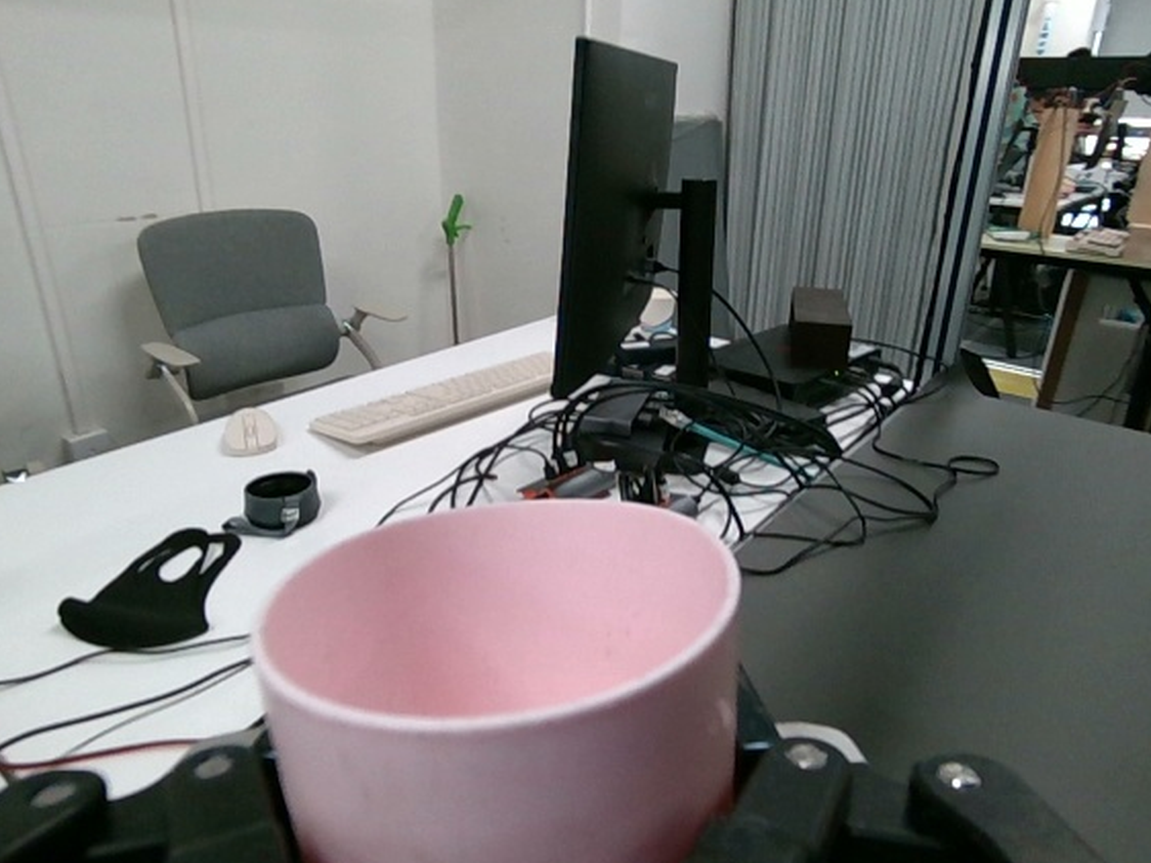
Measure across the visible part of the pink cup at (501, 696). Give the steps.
Real size ≈ 6.0 cm
Edge pixels: (263, 696), (736, 696)
Apparent size = 736 - 263 = 473 px
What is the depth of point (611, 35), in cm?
210.0
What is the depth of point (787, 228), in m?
2.498
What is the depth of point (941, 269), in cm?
118.5
